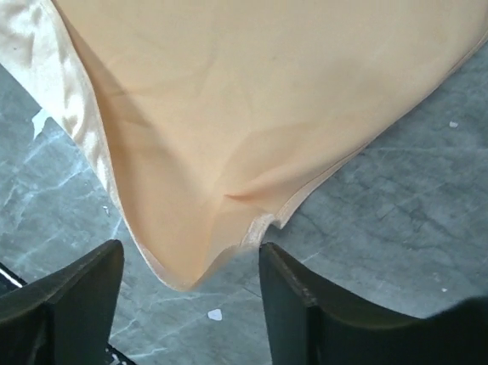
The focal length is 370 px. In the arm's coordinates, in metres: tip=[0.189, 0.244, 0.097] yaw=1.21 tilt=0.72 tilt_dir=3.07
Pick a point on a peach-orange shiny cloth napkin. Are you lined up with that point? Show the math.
Peach-orange shiny cloth napkin: at (245, 91)
Where the gripper would land if it went straight down: (230, 206)
Offset right in the image ≈ 0.008 m
Offset up in the image ≈ 0.069 m
Image right, in the arm's axes = (cos(yaw), sin(yaw)) = (cos(1.21), sin(1.21)) = (0.353, 0.936)
Image up, in the arm's axes = (-sin(yaw), cos(yaw)) = (-0.936, 0.353)
Move = offset right × image right + offset up × image up = 0.008 × (0.353, 0.936) + 0.069 × (-0.936, 0.353) = (-0.062, 0.032) m
Target = tip + move = (0.189, 0.244) + (-0.062, 0.032) = (0.127, 0.276) m
Distance to move = √((-0.062)² + 0.032²) = 0.070 m
Lined up (within 0.02 m)? 0.070 ≥ 0.02, so no
